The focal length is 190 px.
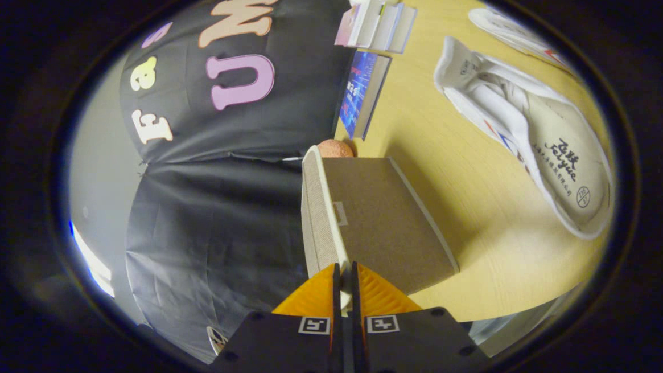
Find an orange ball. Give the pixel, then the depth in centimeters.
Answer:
[336,148], 55.9 centimeters

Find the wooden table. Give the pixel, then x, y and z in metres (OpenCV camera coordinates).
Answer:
[433, 147], at (0.147, -0.068, 0.238)

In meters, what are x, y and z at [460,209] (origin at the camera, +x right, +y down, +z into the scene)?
(0.161, 0.032, 0.193)

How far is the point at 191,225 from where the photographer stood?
26.91 inches

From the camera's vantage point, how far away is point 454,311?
164 mm

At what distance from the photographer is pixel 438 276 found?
6.55 inches

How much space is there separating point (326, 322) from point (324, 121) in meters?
0.940

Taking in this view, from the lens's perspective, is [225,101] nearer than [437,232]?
No

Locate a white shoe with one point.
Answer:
[524, 135]

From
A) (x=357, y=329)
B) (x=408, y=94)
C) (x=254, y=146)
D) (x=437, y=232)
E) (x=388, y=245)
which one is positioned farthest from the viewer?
(x=254, y=146)

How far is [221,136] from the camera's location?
2.763 ft

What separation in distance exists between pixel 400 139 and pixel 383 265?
25.6 cm

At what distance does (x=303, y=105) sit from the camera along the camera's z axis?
0.801 m

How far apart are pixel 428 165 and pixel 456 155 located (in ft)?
0.196

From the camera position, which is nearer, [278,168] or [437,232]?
[437,232]

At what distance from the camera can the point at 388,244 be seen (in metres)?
0.196

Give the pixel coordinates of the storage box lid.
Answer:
(322, 209)

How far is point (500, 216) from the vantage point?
13.3cm

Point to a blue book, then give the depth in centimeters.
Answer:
(363, 93), 38.3 centimeters

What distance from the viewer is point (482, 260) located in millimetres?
147

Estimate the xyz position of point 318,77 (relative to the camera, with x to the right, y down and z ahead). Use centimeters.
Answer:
(-6.9, -55.3, 69.7)

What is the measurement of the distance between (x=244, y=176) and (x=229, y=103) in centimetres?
43.6
